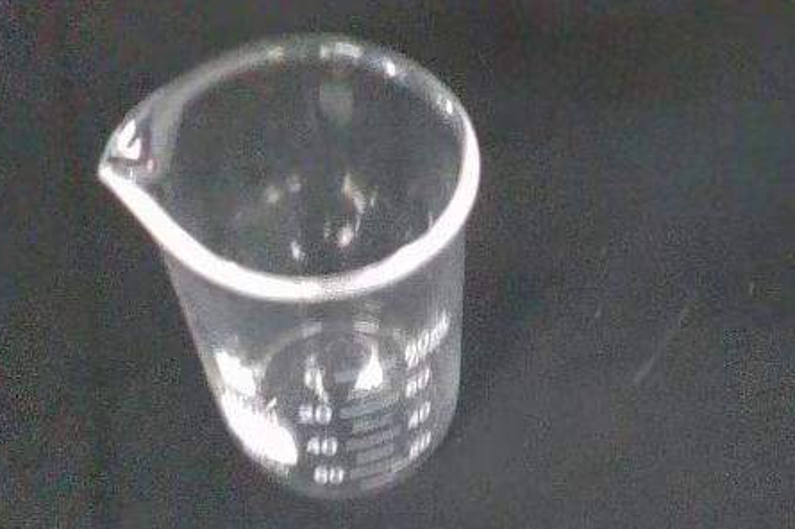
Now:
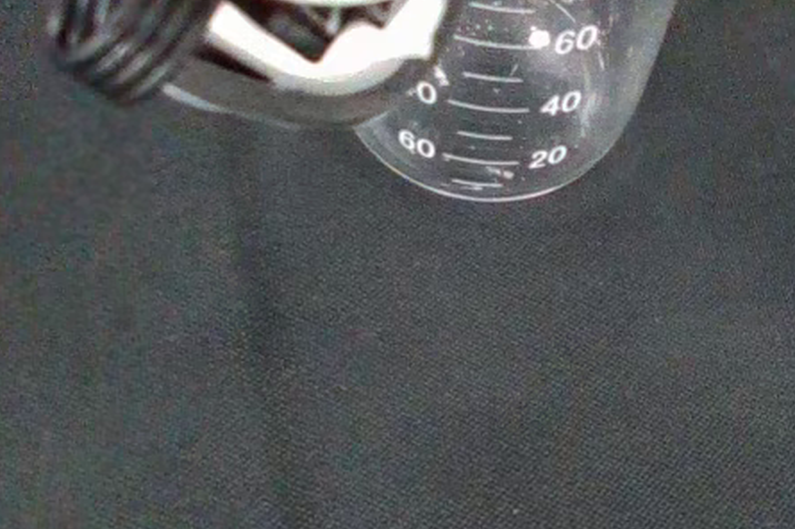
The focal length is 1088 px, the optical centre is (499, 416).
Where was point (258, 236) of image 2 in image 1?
out of view
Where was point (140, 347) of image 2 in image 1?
out of view
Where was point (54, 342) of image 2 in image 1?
out of view
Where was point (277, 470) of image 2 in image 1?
out of view
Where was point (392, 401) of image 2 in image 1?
out of view
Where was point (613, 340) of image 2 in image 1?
out of view
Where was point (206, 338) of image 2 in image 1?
out of view
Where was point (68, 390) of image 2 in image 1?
out of view
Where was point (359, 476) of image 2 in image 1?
out of view
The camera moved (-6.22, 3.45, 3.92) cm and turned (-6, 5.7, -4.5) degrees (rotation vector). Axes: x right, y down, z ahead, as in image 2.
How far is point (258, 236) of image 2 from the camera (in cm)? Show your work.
Same point in image 1: out of view, so can't triangulate
Depth ~ 17.6 cm
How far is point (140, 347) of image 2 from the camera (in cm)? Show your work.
Same point in image 1: out of view, so can't triangulate
Depth ~ 16.5 cm
